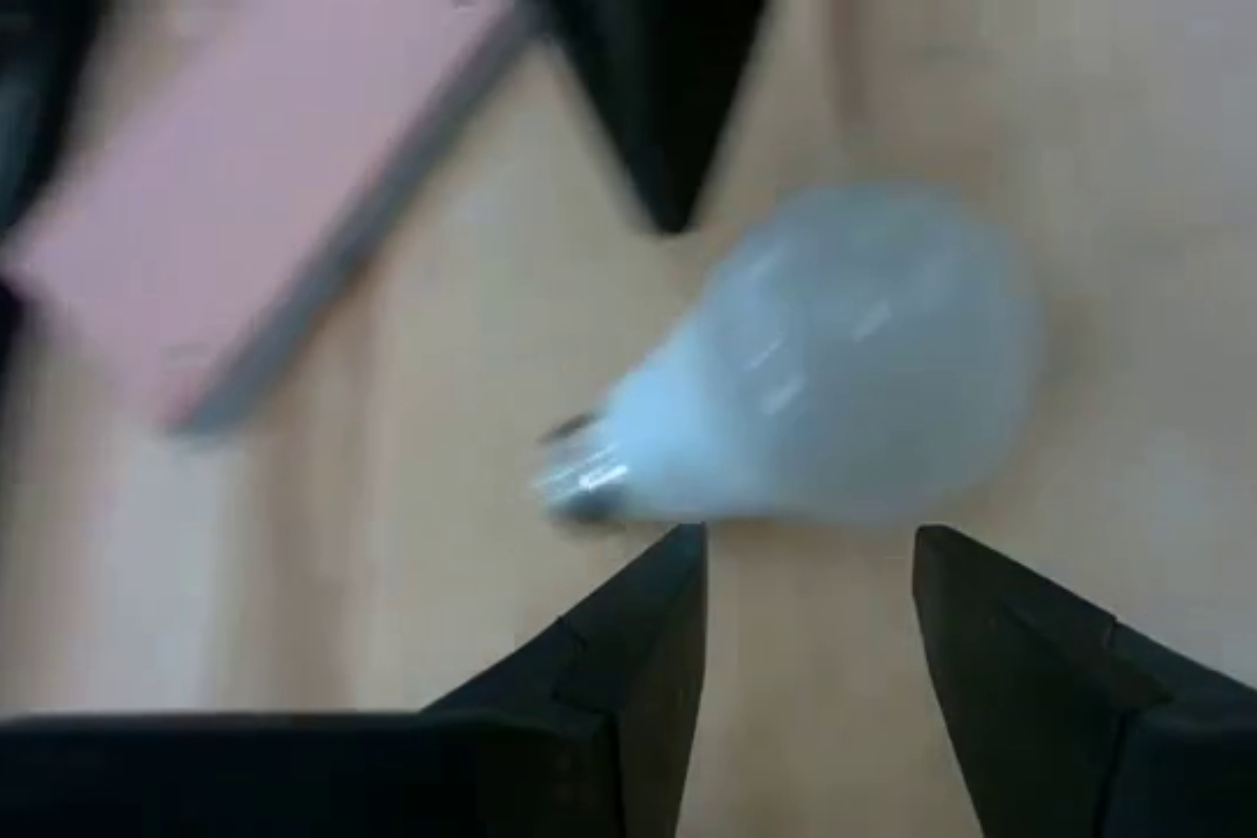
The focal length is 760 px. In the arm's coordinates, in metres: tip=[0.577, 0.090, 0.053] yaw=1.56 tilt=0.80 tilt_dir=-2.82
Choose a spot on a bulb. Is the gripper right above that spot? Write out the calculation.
Bulb: at (808, 385)
Where the gripper would land: (864, 601)
Gap right in the picture ≈ 0.002 m
Gap up in the picture ≈ 0.024 m
Picture right, in the arm's axes = (cos(yaw), sin(yaw)) = (cos(1.56), sin(1.56)) = (0.011, 1.000)
Picture up, in the arm's axes = (-sin(yaw), cos(yaw)) = (-1.000, 0.011)
Move = gap right · picture right + gap up · picture up = 0.002 · (0.011, 1.000) + 0.024 · (-1.000, 0.011) = (-0.024, 0.002) m
New position = tip + move = (0.577, 0.090) + (-0.024, 0.002) = (0.553, 0.092) m
Distance to move = √((-0.024)² + 0.002²) = 0.024 m
Lined up (within 0.02 m)? 0.024 ≥ 0.02, so no
